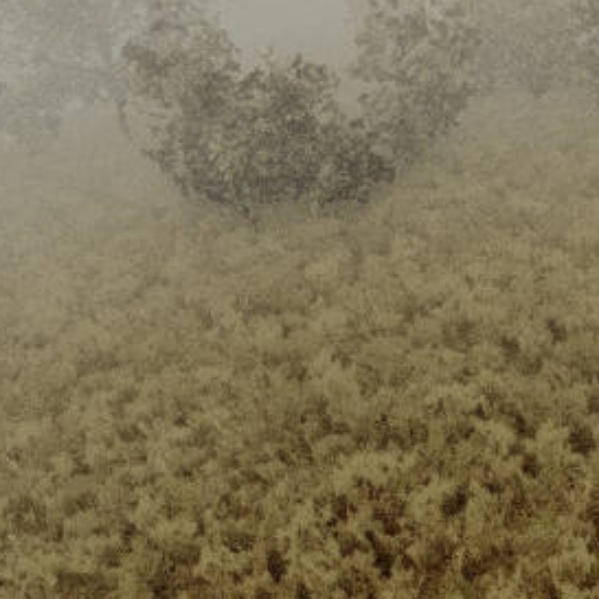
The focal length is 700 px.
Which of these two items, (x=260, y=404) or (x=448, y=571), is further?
(x=260, y=404)

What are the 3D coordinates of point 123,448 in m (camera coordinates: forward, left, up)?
(8.92, 2.03, -1.75)

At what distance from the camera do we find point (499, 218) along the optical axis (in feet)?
40.0

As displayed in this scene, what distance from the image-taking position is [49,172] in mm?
24074

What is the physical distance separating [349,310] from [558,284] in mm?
3017

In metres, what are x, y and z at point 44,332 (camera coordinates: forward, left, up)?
(12.35, 4.09, -0.49)

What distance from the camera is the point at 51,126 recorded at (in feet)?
86.7

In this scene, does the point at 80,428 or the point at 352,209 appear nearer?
the point at 80,428

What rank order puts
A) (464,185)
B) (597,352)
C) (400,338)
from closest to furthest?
(597,352) → (400,338) → (464,185)

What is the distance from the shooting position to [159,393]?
32.4ft

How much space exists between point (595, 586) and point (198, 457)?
4551mm

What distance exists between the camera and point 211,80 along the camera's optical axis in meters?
13.6

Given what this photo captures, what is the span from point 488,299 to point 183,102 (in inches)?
349

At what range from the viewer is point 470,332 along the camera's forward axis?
29.6 feet

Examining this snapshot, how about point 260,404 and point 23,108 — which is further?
point 23,108

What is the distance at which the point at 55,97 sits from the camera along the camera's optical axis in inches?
1098

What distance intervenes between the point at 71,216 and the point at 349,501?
13794mm

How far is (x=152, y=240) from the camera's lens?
15575 mm

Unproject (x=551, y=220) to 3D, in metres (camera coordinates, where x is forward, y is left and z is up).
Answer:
(11.17, -4.24, 1.34)

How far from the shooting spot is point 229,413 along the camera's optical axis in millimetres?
8827

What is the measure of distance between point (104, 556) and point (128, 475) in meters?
1.29

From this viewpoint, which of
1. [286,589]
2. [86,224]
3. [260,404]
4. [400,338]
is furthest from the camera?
[86,224]

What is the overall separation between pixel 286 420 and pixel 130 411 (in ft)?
7.36
